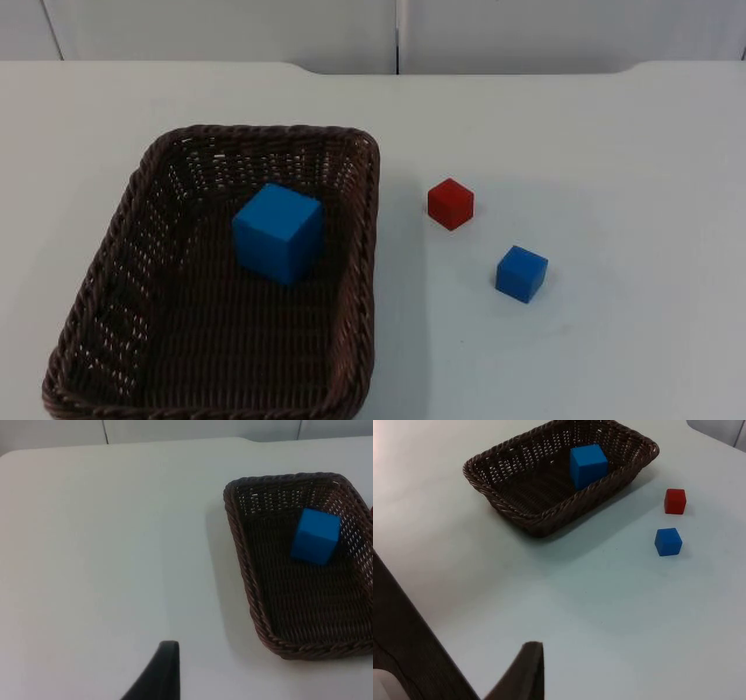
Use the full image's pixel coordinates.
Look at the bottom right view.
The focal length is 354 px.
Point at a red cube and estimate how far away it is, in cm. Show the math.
Pixel: (675, 501)
Edge pixels: (674, 514), (676, 488)
Span in pixels = sqrt((676 - 674)^2 + (514 - 488)^2) = 26 px
True span ≈ 4.1 cm
Distance from the camera = focal length * true span / span in pixels = 354 * 4.1 / 26 = 55.8 cm
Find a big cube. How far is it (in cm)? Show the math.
Pixel: (588, 465)
Edge pixels: (570, 471), (607, 459)
Span in pixels = sqrt((607 - 570)^2 + (471 - 459)^2) = 39 px
True span ≈ 6.8 cm
Distance from the camera = focal length * true span / span in pixels = 354 * 6.8 / 39 = 61.7 cm
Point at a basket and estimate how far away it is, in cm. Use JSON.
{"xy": [518, 490], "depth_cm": 61.8}
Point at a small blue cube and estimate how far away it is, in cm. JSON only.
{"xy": [668, 541], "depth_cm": 51.1}
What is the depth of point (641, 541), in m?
0.549
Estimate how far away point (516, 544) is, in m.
0.546
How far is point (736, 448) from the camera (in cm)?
75.6
